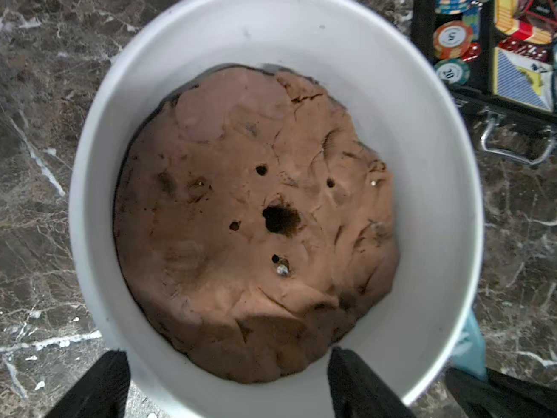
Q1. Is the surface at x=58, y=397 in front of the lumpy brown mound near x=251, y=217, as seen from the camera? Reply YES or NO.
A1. NO

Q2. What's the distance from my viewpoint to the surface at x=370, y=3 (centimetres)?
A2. About 39.2 centimetres

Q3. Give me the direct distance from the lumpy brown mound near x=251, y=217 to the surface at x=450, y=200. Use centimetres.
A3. About 10.7 centimetres

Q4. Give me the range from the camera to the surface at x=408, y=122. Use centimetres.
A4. About 17.9 centimetres

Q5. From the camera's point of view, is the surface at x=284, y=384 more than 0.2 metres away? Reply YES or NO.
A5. NO

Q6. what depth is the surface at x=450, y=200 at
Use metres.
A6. About 0.172 metres

